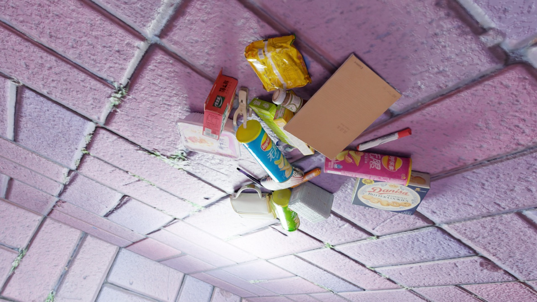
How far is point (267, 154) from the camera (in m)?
0.997
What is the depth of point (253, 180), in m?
1.270
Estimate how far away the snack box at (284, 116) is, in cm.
89.8
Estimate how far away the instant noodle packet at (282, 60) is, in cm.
78.5
